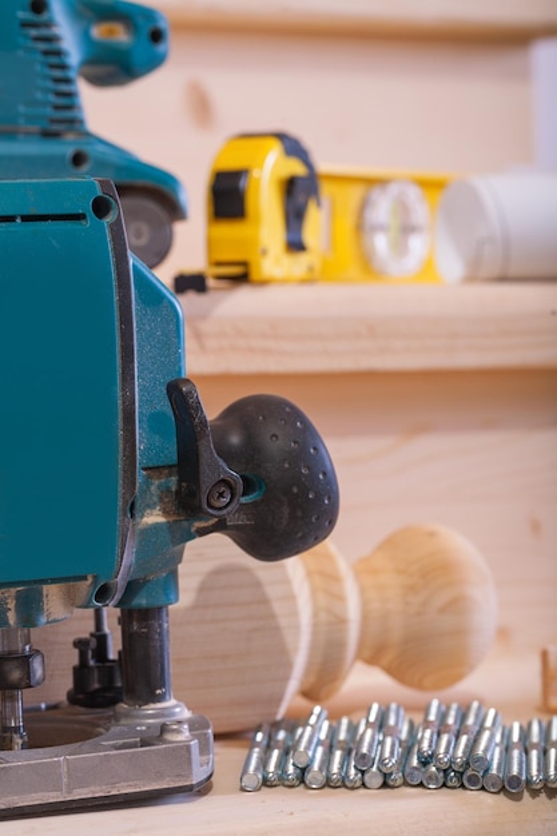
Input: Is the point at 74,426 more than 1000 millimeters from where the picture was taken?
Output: No
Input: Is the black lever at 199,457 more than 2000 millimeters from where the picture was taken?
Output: No
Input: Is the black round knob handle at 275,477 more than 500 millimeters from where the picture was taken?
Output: Yes
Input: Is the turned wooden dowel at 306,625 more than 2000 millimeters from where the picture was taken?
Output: No
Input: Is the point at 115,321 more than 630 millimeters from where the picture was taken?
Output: Yes
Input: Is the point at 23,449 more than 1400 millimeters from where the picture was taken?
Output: No
